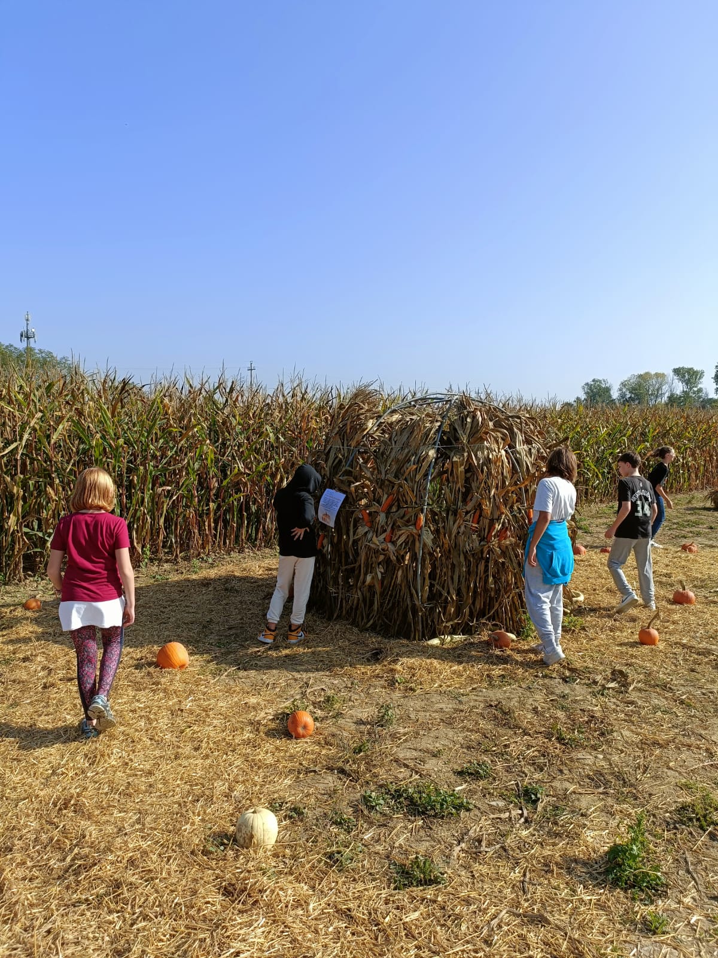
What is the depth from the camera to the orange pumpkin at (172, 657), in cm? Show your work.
Edges: (156, 658), (189, 658)
Physical span across the view ≈ 27.4 cm
Span in pixels = 189 - 156 = 33 px
Focal length ≈ 640 px
Depth = focal length * physical span / span in pixels = 640 * 27.4 / 33 = 531.4 cm
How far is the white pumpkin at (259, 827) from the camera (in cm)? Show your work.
Edges: (235, 828), (278, 828)
Physical span across the view ≈ 20.1 cm
Span in pixels = 278 - 235 = 43 px
Depth = focal length * physical span / span in pixels = 640 * 20.1 / 43 = 299.2 cm
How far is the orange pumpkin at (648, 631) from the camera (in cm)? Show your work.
Edges: (656, 611), (657, 645)
Physical span across the view ≈ 32.3 cm
Span in pixels = sqrt((657 - 656)^2 + (645 - 611)^2) = 34 px
Depth = focal length * physical span / span in pixels = 640 * 32.3 / 34 = 608.0 cm
